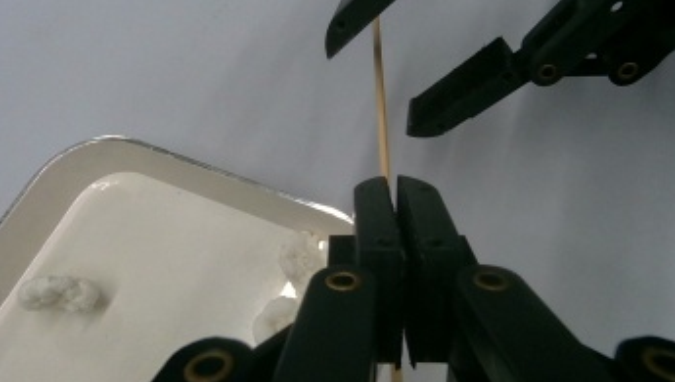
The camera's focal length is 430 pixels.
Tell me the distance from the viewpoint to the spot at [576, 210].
6.9 inches

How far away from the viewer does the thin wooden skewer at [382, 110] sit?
7.8 inches

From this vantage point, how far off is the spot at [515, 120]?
7.7 inches

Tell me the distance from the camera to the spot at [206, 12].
9.1 inches

